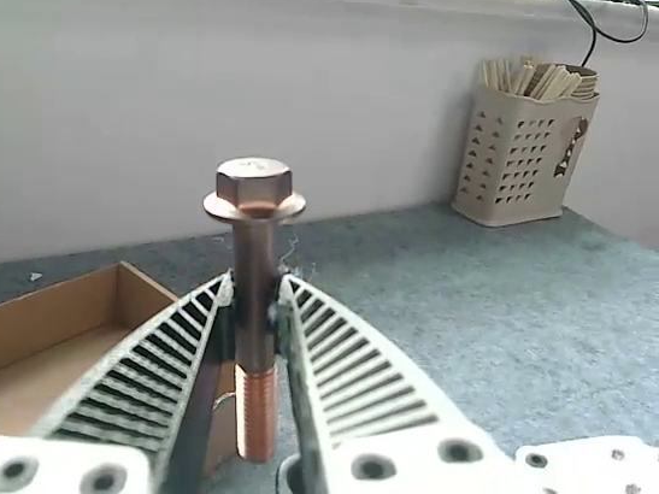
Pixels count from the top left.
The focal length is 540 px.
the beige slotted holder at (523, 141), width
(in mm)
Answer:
140 millimetres
